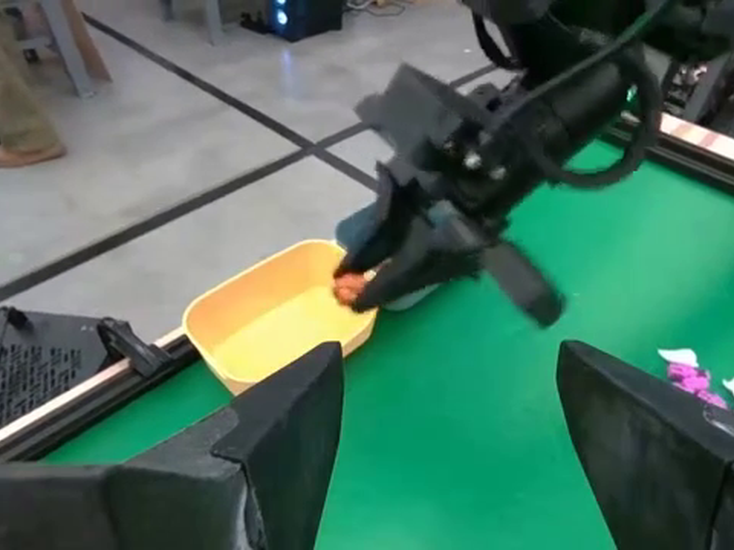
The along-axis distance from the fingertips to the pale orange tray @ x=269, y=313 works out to 32.8 cm.
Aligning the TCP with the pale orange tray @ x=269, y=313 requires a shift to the left.
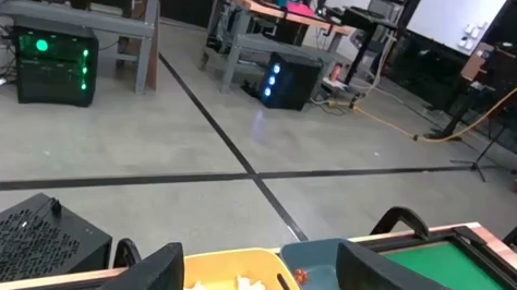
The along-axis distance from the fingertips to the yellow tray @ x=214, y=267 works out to 31.6 cm.
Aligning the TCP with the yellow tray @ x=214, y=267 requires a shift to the left.
